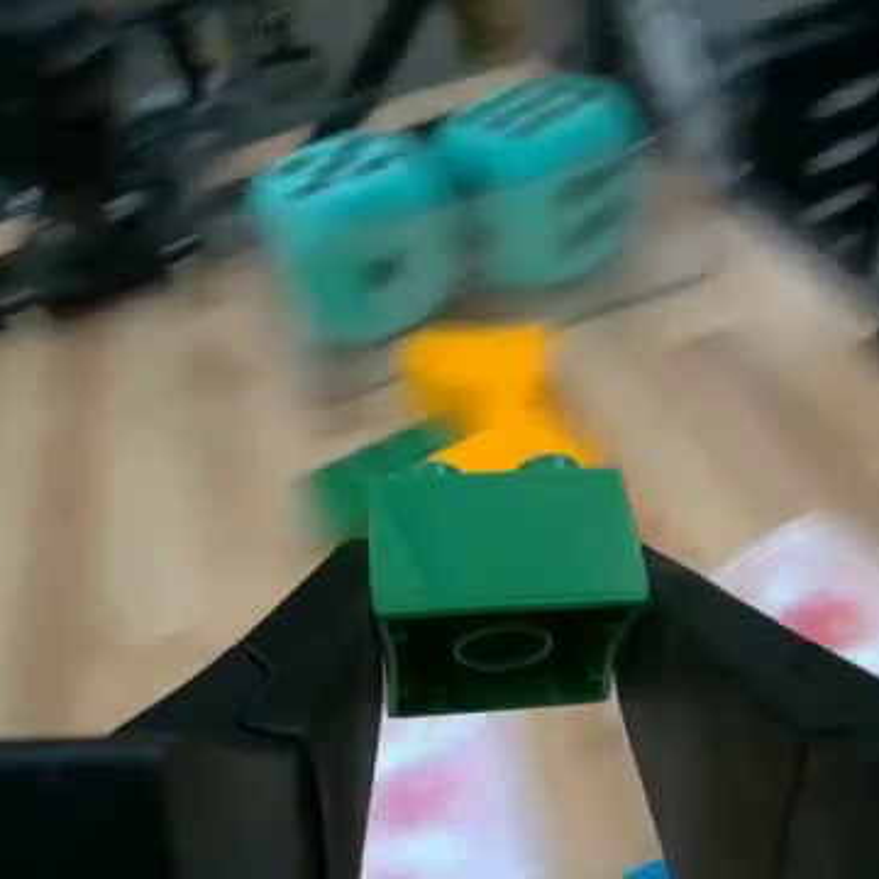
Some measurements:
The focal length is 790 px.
the green brick width across = 31 mm
